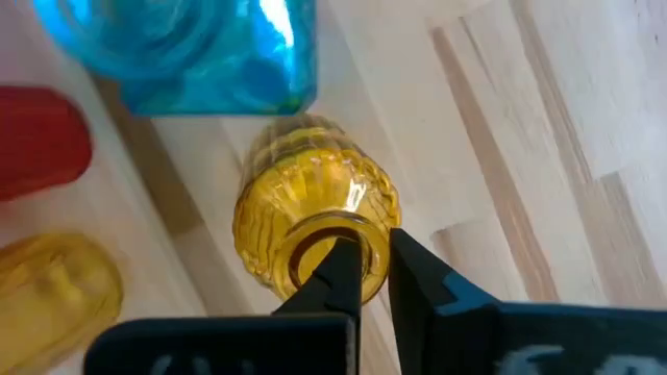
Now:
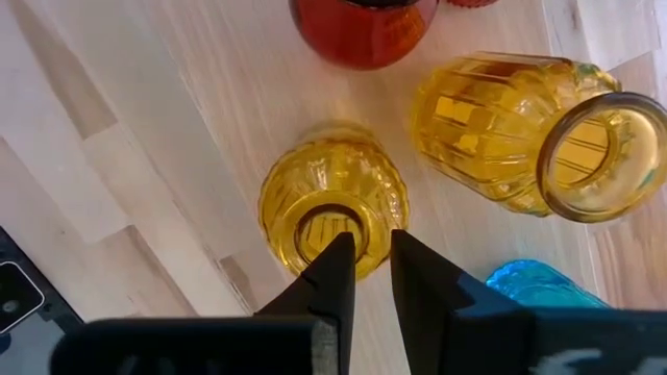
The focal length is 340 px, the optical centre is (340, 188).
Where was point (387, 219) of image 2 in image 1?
moved
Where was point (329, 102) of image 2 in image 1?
out of view
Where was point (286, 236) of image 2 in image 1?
moved
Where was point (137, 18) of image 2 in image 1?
out of view
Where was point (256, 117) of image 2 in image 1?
out of view
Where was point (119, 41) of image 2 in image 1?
out of view
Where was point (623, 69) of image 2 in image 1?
hidden
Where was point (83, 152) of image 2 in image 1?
out of view
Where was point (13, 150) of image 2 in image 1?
out of view
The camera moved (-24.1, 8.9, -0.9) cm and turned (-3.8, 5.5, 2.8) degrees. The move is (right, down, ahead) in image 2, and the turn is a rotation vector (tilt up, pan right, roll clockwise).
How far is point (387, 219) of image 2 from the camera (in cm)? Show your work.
Match in image 1: it moved, so can't triangulate
Depth by eye ≈ 12.5 cm
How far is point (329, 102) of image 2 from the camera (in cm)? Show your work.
Match in image 1: out of view, so can't triangulate
Depth by eye ≈ 19.3 cm
